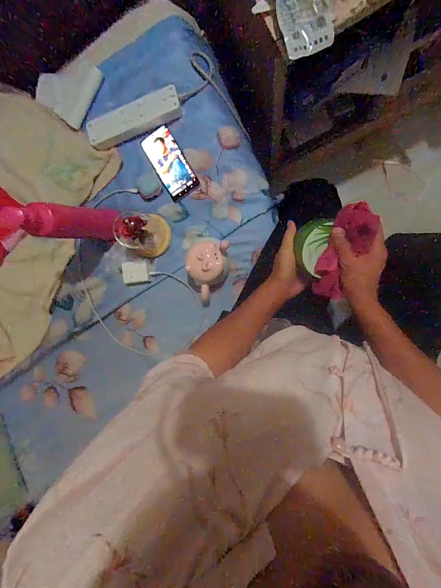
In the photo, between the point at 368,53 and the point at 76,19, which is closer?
the point at 368,53

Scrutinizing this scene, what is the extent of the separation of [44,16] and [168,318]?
0.680 metres

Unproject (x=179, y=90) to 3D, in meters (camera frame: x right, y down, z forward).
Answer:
(-0.089, -0.446, 0.590)

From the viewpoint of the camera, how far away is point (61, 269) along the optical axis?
66.8 centimetres

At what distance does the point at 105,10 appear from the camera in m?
0.583

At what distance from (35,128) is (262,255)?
578 mm

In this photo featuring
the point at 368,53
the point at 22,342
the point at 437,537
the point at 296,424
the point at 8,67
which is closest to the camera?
the point at 437,537

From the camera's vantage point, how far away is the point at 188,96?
589 millimetres

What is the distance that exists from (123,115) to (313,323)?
0.603 m

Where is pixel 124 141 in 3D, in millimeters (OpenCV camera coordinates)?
(-219, -350, 615)

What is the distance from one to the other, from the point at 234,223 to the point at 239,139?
0.183m

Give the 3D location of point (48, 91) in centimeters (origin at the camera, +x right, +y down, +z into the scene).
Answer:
(-39.6, -46.8, 62.0)

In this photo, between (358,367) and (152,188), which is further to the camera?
(152,188)

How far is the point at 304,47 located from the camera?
43.5 centimetres

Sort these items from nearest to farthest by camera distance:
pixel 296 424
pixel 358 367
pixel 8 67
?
pixel 296 424 → pixel 358 367 → pixel 8 67

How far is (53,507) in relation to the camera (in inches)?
6.79

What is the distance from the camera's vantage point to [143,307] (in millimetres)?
669

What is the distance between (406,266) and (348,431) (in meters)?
0.327

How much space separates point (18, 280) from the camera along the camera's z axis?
663 millimetres

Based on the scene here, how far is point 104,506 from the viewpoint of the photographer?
172mm

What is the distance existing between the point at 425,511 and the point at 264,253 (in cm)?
46.7

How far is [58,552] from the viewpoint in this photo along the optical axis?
15.4 centimetres
